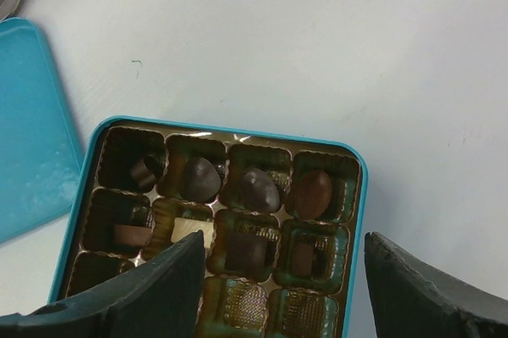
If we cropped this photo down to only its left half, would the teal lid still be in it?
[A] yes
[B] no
[A]
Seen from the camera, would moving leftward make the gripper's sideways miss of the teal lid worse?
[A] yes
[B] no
[B]
